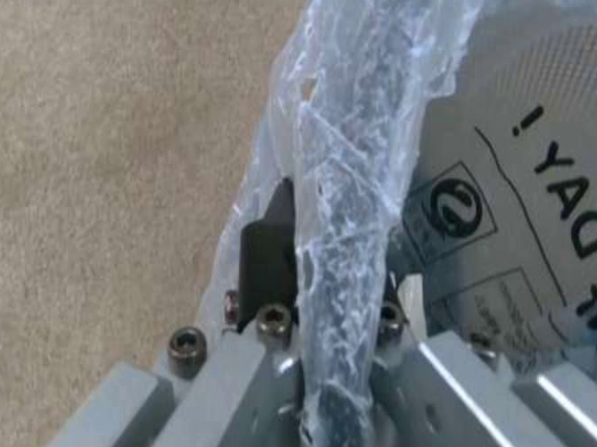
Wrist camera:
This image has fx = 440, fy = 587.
closer: the spot at (476,419) or the spot at (123,4): The spot at (476,419)
the spot at (0,155) z-depth: 15.1 in
depth reading for the spot at (20,258): 14.5 in
camera depth of the spot at (177,162): 15.4 in
measured distance the spot at (213,210) to the spot at (0,155): 8.2 in
estimated depth of the spot at (56,227): 14.7 in
camera-to-spot at (213,210) distance: 15.2 in
